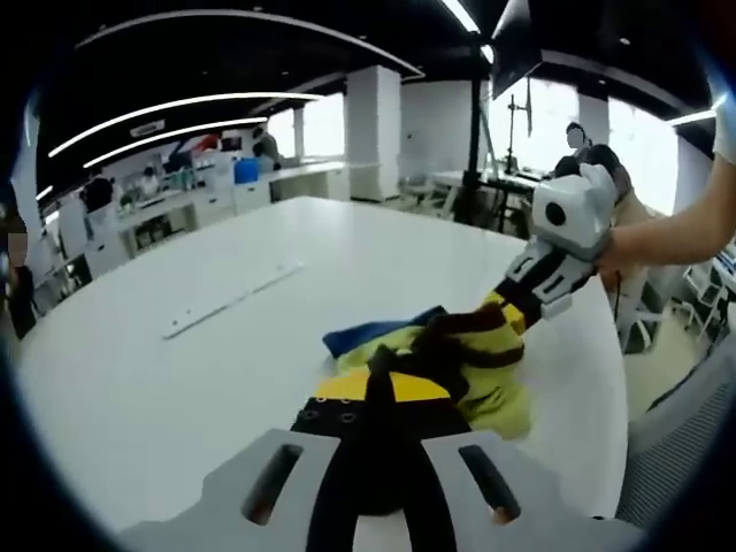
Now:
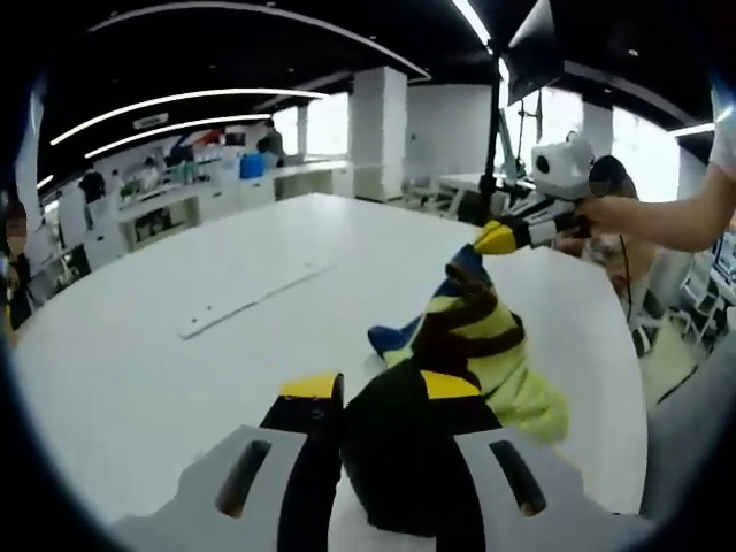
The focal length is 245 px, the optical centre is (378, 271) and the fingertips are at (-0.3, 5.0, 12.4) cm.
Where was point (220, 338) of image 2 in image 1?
[198, 339]
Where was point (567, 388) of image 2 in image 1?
[540, 389]
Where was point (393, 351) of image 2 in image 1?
[348, 354]
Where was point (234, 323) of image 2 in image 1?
[208, 324]
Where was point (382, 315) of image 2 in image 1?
[344, 318]
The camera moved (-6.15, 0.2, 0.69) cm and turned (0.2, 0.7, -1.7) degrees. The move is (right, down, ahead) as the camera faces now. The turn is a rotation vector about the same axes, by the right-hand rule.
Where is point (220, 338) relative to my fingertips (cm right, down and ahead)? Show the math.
In image 1: (198, 339)
Lens distortion: too large to triangulate
Estimated depth ≈ 25.8 cm
Right of the camera ≈ -20.3 cm
Down from the camera ≈ 8.6 cm
From the fingertips = (right, down, depth) - fingertips = (-20.3, 8.6, 25.8) - (-0.3, 5.0, 12.4) = (-20.0, 3.6, 13.4) cm
Would closing now pinch that exact spot? no
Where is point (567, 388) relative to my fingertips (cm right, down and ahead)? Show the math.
In image 1: (540, 389)
Lens distortion: too large to triangulate
Estimated depth ≈ 19.1 cm
Right of the camera ≈ 21.6 cm
Down from the camera ≈ 13.2 cm
From the fingertips = (right, down, depth) - fingertips = (21.6, 13.2, 19.1) - (-0.3, 5.0, 12.4) = (21.9, 8.2, 6.7) cm
Would closing now pinch that exact spot? no
